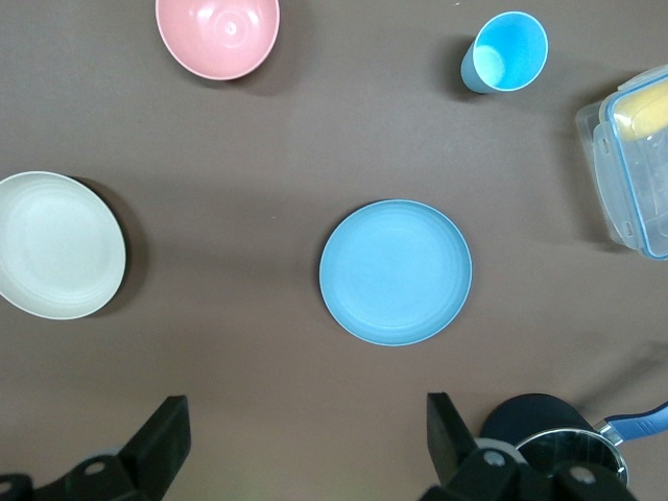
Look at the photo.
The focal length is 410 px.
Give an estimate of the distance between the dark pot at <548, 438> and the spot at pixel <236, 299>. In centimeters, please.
Best guess: 45.2 cm.

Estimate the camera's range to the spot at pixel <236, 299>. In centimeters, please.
Around 56.7 cm.

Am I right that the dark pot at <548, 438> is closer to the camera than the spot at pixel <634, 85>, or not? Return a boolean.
False

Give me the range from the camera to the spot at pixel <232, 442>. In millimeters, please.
That's 616 mm.

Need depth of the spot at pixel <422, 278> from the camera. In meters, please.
Somewhere near 0.553 m.

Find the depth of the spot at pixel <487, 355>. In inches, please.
That's 22.9 in.

